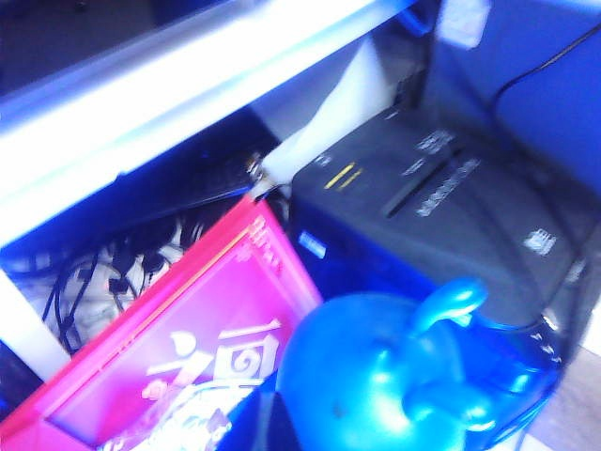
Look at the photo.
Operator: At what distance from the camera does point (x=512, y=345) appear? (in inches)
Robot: approx. 21.4 inches
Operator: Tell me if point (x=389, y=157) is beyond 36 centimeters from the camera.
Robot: yep
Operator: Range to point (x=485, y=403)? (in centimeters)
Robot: approx. 29.9 centimeters
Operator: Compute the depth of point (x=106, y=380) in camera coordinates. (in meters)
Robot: approx. 0.460 meters
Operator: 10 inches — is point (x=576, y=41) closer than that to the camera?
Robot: nope
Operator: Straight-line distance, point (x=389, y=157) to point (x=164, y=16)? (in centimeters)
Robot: approx. 40.2 centimeters
